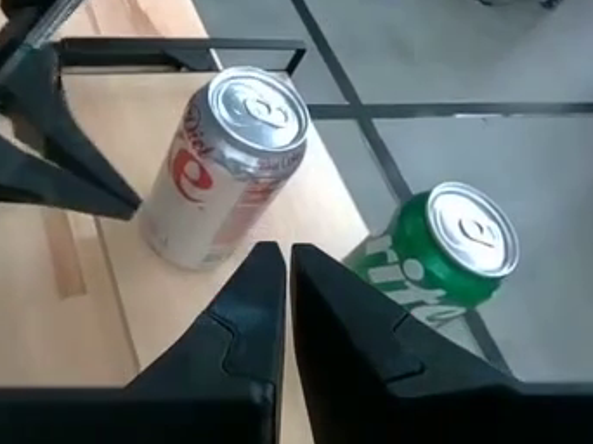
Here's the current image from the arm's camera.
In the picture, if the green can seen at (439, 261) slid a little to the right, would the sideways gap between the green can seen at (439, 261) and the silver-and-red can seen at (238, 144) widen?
yes
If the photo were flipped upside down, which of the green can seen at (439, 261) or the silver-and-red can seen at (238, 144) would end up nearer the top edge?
the green can
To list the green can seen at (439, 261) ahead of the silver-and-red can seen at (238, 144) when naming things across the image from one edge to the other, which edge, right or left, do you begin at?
right
